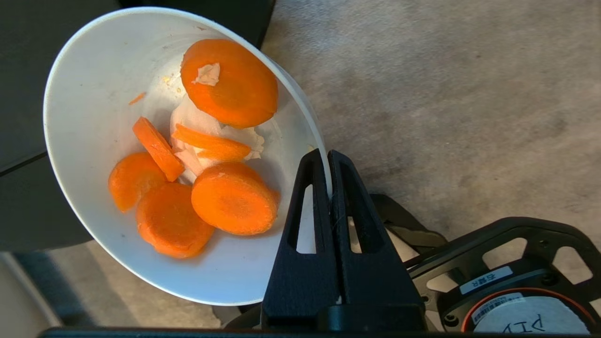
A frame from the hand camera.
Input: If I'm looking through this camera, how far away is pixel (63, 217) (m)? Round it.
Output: 0.39 m
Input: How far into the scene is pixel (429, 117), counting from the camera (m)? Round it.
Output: 0.70 m
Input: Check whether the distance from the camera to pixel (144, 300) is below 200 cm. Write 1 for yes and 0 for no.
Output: 1
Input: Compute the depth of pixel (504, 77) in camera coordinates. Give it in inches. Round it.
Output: 26 in
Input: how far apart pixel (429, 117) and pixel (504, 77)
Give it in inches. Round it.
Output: 7 in
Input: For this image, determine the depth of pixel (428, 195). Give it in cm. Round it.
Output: 77 cm
